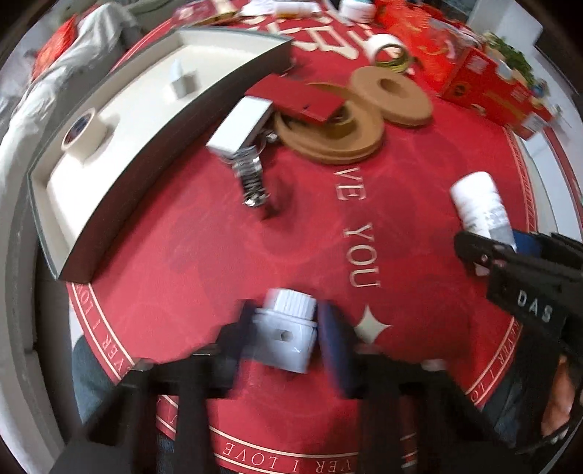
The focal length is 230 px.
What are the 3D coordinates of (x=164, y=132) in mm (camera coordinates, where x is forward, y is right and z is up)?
(125, -85, 72)

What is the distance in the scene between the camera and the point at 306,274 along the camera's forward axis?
13.1cm

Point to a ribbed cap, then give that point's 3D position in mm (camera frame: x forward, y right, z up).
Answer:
(294,303), at (108, 1, -32)

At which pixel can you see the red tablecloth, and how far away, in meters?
(204,249), 0.133 meters

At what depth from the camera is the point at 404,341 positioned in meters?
0.119

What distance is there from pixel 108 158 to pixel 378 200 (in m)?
0.236

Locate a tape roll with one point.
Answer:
(84, 129)

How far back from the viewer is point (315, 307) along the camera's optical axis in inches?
4.55

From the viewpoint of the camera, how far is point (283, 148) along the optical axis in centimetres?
15.6

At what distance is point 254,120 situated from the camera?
0.134 meters

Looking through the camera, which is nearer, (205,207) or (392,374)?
(392,374)

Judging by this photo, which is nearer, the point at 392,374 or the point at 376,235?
the point at 392,374

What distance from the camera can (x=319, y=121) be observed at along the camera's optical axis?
0.438 feet

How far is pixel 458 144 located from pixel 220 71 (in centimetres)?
25.6

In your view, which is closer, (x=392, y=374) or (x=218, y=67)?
(x=392, y=374)

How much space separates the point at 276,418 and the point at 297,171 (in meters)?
0.161

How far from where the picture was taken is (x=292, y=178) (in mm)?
149

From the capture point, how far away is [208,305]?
0.124m

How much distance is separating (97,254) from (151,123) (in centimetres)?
12.5

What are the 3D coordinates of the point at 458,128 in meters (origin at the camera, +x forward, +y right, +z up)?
(0.178, 0.183, 0.122)
